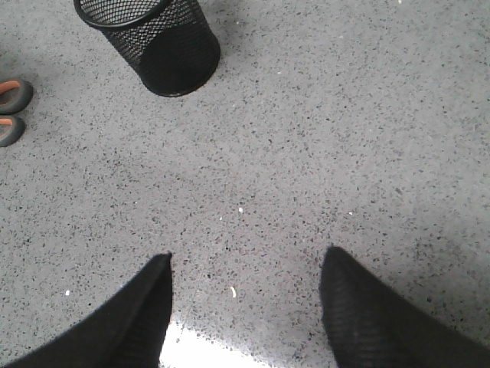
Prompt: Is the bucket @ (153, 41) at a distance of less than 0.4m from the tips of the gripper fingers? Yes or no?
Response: yes

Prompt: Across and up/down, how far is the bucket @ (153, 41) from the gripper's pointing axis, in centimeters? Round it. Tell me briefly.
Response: Move 7cm left and 7cm up.

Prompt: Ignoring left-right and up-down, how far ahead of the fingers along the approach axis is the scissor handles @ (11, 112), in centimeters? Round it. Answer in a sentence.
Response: The along-axis distance from the fingertips to the scissor handles @ (11, 112) works out to 29cm.

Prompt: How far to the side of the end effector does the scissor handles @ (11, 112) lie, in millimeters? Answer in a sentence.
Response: Compared with the fingertips, the scissor handles @ (11, 112) sits off to the side by 240mm left.

